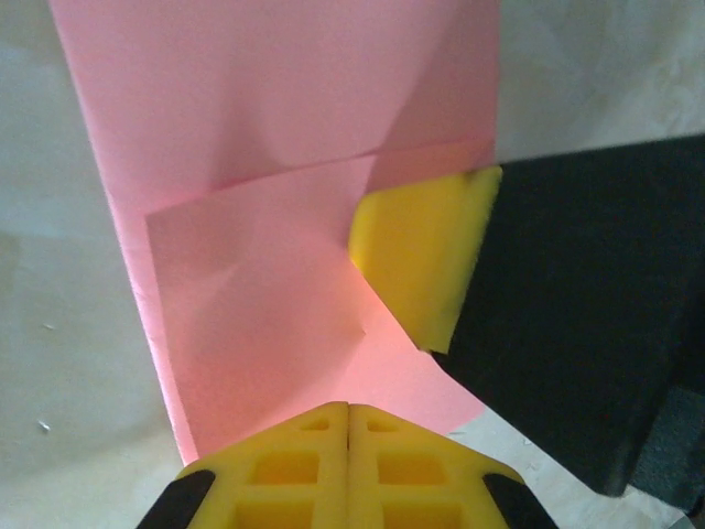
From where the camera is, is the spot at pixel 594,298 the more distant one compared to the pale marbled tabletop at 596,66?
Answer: No.
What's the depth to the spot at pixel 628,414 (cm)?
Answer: Somewhere near 6.2 centimetres.
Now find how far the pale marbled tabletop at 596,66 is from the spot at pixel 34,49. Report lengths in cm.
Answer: Approximately 14.6 centimetres.
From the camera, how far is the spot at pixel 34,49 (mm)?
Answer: Approximately 67 millimetres.
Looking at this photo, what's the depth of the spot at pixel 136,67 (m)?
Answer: 0.075 metres, roughly.
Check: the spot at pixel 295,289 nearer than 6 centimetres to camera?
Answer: No.
